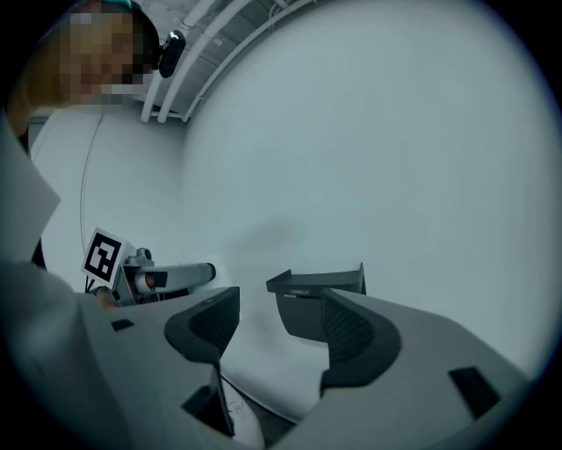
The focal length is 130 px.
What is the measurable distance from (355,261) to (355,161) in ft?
0.69

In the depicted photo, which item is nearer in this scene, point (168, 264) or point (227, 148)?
point (227, 148)

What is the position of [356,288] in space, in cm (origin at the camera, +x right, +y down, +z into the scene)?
(10.7, 9.3, 16.3)

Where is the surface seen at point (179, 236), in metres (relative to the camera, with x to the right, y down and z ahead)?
(-0.843, 0.115, 0.953)

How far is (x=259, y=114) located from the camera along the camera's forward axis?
0.42 m

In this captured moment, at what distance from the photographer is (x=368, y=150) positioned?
0.744 ft

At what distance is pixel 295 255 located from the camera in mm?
332

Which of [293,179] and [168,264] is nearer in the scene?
[293,179]

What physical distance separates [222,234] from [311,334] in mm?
480

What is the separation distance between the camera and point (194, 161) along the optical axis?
824 millimetres

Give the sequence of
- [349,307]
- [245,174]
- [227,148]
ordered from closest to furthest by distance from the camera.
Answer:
1. [349,307]
2. [245,174]
3. [227,148]

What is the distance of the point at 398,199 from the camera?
199 mm

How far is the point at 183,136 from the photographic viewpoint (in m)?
1.16

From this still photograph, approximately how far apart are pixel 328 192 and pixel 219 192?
476mm

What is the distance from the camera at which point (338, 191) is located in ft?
0.88

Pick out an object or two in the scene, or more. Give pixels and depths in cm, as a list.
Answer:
- holder [318, 289]: 19.3 cm

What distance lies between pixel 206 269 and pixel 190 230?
0.82 meters

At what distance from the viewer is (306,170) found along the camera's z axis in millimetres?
315
